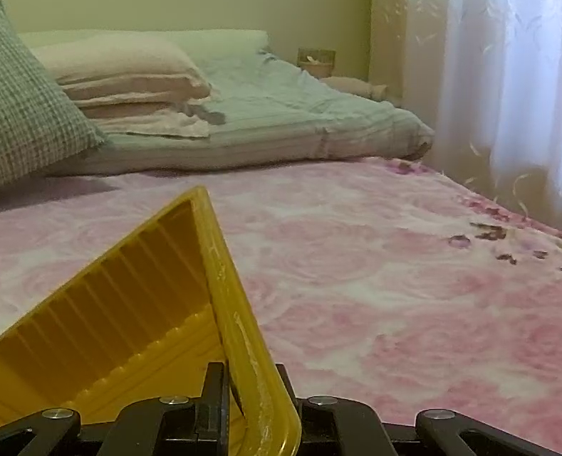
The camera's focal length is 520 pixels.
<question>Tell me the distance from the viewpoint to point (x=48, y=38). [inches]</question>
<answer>71.9 in or so.</answer>
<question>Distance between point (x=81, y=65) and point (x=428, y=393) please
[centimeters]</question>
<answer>It's about 83.4 cm.</answer>
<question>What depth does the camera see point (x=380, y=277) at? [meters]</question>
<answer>It's 0.579 m away.</answer>
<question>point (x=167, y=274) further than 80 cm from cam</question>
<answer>Nope</answer>
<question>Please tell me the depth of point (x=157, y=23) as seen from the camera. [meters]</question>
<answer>Approximately 2.040 m.</answer>
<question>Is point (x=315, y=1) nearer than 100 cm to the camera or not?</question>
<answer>Nope</answer>
